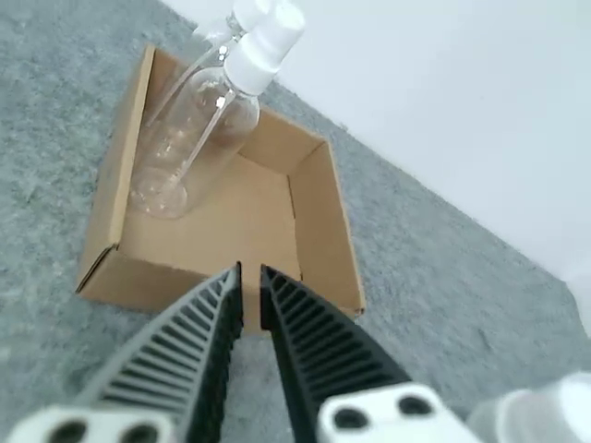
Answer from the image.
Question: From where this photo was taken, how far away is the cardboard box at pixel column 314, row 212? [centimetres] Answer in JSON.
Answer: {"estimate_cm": 38.9}

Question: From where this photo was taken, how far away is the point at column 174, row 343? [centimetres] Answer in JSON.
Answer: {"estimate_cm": 9.4}

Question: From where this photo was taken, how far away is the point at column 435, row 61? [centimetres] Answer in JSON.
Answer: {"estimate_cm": 51.5}

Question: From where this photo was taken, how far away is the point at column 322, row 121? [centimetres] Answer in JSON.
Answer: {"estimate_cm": 57.0}

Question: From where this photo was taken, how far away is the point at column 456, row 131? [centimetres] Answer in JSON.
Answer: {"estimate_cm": 58.6}

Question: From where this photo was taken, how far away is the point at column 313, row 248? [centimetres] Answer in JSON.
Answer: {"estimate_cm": 37.1}

